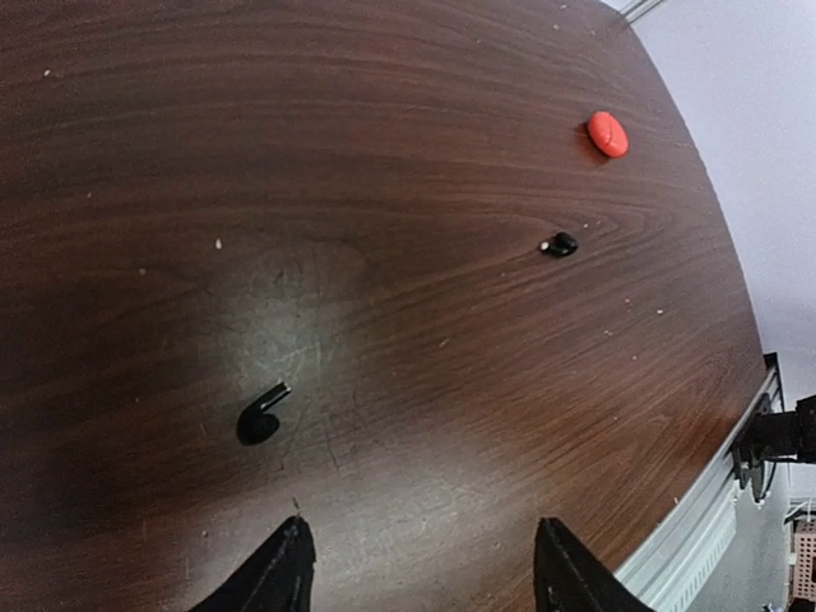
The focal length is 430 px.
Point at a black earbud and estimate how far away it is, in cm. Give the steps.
Pixel: (259, 426)
Edges: (252, 402), (278, 427)
Span in the image = sqrt((278 - 252)**2 + (427 - 402)**2) = 36 px
Actual span ~ 1.6 cm
Distance from the camera = focal length * actual span / span in the image = 430 * 1.6 / 36 = 19.1 cm
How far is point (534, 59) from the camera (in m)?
0.370
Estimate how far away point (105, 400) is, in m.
0.146
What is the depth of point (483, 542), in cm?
22.3
